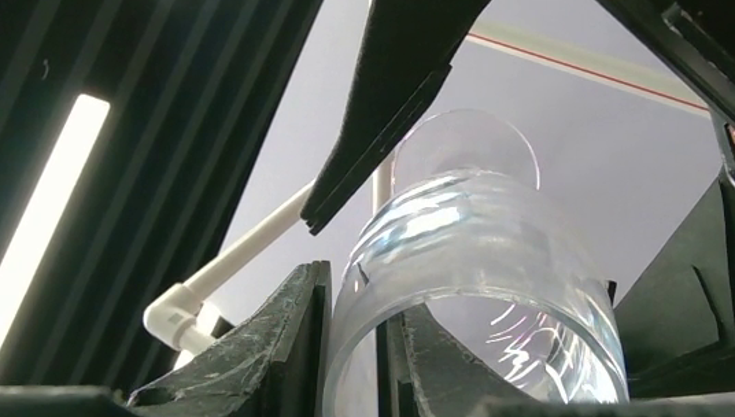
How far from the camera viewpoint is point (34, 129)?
2.249 meters

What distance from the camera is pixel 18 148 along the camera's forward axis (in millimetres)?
2231

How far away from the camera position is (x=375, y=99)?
0.411ft

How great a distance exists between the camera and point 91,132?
7.835ft

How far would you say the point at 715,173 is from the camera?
71.9 centimetres

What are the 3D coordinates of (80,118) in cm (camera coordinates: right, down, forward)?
(-113.4, -35.6, 234.6)

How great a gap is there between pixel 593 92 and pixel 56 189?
2.204 m

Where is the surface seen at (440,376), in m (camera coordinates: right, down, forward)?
(0.010, 0.024, 0.084)

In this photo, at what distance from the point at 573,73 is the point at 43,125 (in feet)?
6.881

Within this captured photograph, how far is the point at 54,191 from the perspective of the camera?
2370 mm

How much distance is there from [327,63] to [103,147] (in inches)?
65.95

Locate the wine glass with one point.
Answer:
(483,254)

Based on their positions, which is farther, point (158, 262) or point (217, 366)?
point (158, 262)

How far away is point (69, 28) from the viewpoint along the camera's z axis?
2211mm

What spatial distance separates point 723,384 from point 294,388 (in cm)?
11.2

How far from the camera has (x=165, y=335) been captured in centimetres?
56.4

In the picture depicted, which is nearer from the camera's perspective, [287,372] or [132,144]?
[287,372]

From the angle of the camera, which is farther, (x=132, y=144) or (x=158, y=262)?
(x=158, y=262)
